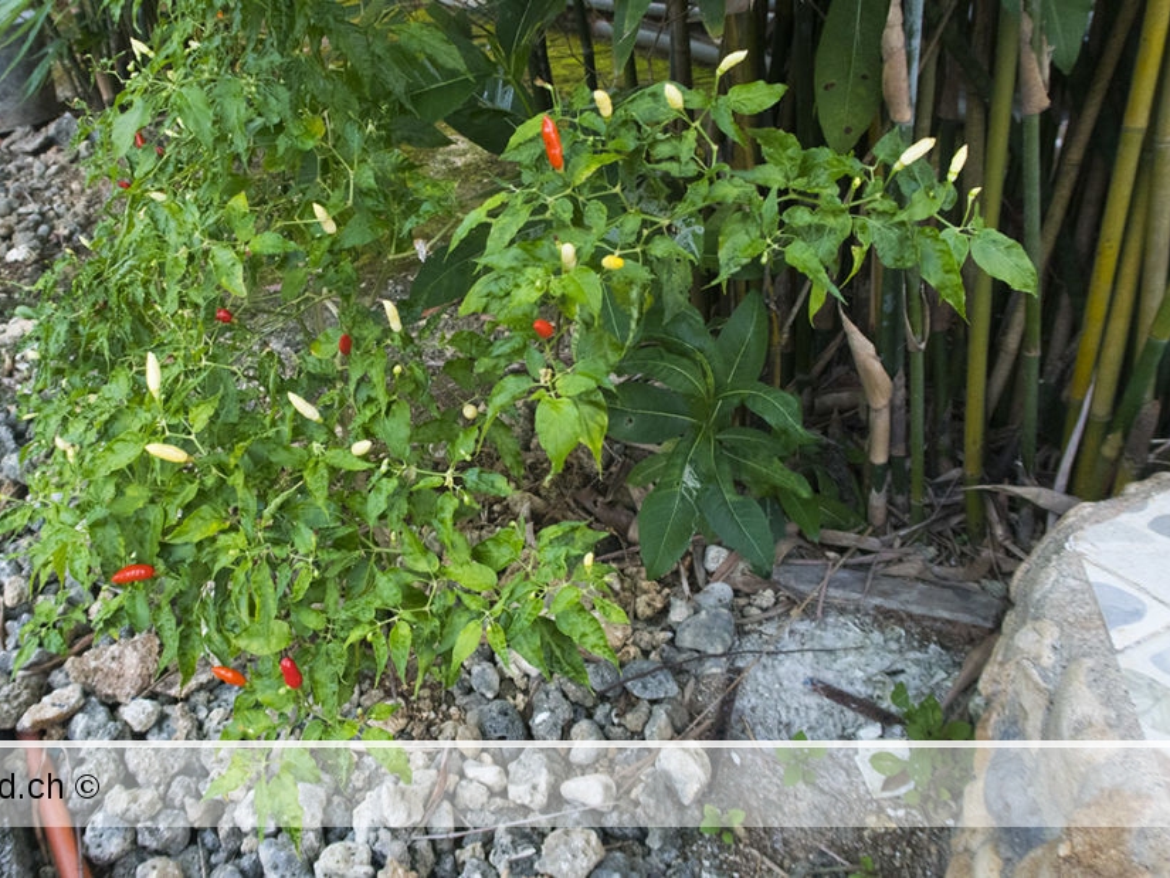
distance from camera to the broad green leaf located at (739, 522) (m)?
The camera is 1.51 meters from the broad green leaf located at (739, 522).
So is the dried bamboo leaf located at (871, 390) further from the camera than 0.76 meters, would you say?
yes
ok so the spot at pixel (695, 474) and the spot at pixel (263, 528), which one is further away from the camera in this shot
Probably the spot at pixel (695, 474).
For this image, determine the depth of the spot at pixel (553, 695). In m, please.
Approximately 1.61 meters.
